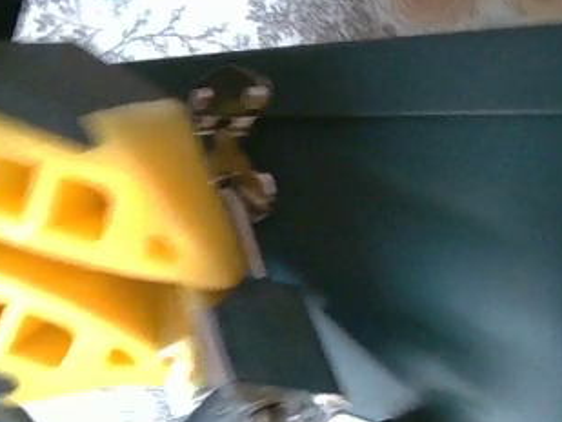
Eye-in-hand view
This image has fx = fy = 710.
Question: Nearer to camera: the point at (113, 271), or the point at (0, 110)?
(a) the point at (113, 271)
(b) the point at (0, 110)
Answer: b

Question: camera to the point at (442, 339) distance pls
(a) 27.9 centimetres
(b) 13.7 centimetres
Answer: b

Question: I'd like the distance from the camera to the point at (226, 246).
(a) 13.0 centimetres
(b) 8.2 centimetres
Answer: a

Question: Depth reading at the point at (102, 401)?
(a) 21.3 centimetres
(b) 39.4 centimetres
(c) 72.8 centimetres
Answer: b

